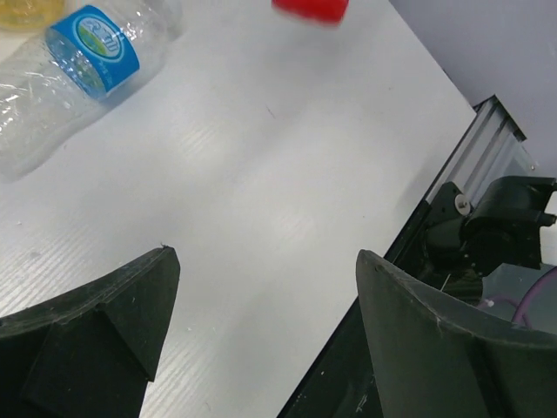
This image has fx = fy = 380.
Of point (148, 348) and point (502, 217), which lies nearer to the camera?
It looks like point (148, 348) is nearer.
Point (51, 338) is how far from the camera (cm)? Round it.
That's 7 centimetres.
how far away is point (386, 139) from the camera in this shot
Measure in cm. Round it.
Roughly 49 centimetres from the viewpoint.
